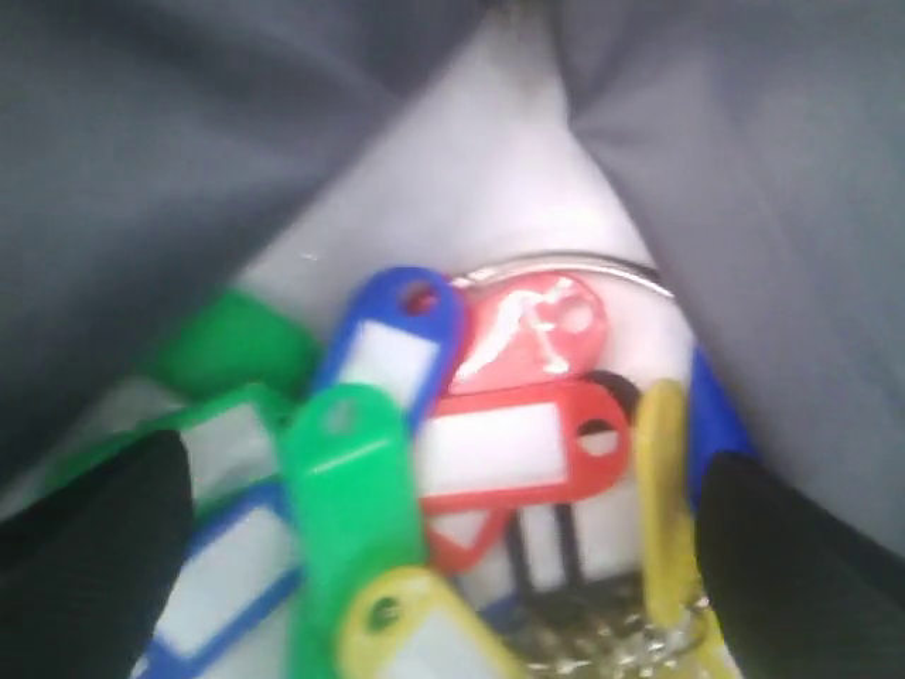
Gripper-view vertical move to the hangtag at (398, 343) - Up
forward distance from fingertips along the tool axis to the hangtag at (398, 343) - 1.6 centimetres
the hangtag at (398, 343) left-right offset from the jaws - Left 0.9 centimetres
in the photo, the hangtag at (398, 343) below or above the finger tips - Above
